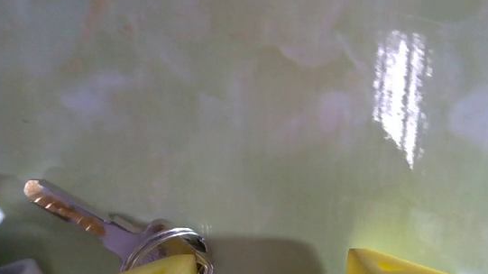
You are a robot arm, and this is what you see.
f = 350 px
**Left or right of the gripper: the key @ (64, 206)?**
Left.

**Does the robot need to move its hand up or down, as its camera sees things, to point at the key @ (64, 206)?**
Up.

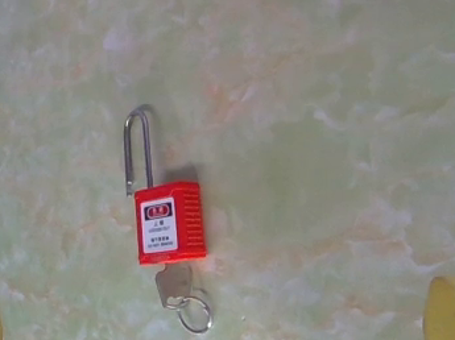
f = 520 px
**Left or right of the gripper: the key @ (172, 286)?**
Left.

